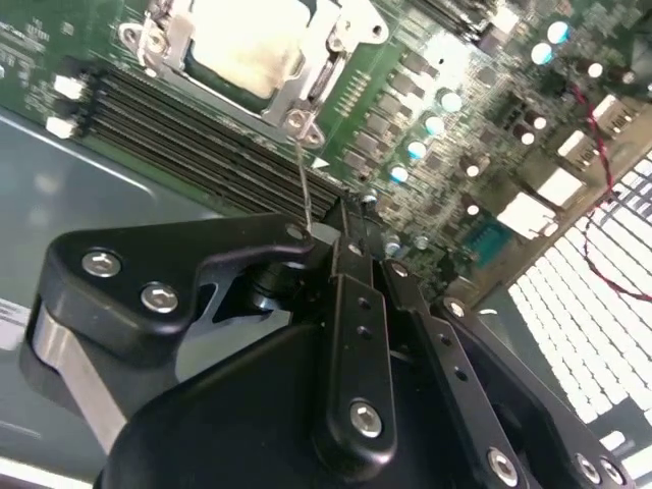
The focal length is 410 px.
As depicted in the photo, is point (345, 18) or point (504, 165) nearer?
point (345, 18)

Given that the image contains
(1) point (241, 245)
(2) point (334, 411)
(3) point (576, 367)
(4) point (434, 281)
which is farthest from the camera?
(4) point (434, 281)

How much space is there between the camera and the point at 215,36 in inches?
6.70

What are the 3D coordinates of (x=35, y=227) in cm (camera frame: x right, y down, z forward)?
(-15.6, -0.8, 21.6)

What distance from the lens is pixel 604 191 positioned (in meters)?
0.173

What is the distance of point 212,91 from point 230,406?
0.529 ft

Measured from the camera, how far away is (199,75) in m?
0.182

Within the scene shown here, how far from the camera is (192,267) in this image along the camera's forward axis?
8.0 cm

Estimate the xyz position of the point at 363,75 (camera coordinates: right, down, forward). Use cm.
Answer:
(1.8, -7.6, 18.4)

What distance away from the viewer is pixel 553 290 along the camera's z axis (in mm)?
175

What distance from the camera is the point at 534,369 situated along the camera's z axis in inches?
6.52

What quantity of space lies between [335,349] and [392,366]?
0.020 metres

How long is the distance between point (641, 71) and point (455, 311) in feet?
0.490

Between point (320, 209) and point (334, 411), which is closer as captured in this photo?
point (334, 411)

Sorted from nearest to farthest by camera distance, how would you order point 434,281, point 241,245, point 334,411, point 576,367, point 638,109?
point 334,411 → point 241,245 → point 576,367 → point 638,109 → point 434,281

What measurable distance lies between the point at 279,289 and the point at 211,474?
0.059 m

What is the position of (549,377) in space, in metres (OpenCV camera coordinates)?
(0.089, 0.053, 0.158)

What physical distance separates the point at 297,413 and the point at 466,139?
0.171m

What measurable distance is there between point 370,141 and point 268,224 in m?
0.104

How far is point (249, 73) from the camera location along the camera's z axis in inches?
7.00

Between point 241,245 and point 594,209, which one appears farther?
point 594,209

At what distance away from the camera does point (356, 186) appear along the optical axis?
214mm

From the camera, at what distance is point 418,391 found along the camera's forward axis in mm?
83
